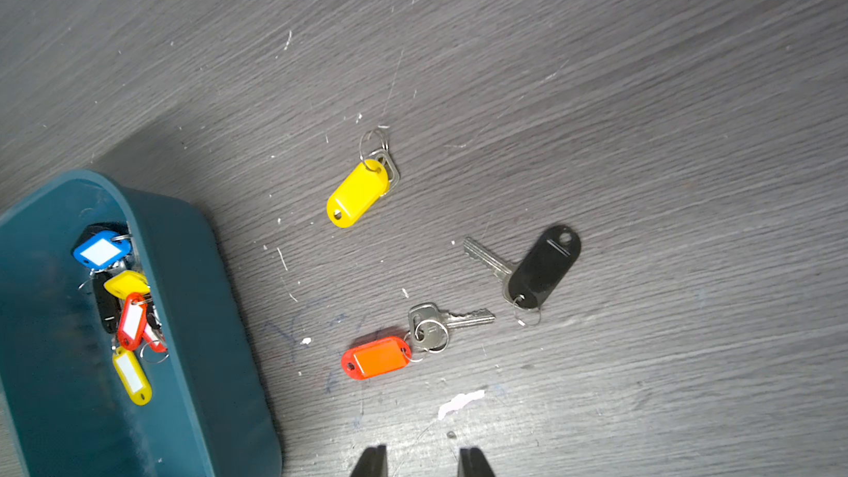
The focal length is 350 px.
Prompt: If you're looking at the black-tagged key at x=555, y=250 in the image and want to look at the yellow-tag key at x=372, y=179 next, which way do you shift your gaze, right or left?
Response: left

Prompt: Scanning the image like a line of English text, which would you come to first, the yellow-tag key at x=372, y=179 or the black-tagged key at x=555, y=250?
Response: the yellow-tag key

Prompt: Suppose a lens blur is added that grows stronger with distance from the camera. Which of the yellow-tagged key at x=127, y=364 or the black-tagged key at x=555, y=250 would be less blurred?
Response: the black-tagged key

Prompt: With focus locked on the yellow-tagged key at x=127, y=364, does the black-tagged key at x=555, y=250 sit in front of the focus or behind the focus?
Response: in front of the focus

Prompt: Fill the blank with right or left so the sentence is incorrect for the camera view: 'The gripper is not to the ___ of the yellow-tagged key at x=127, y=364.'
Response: right

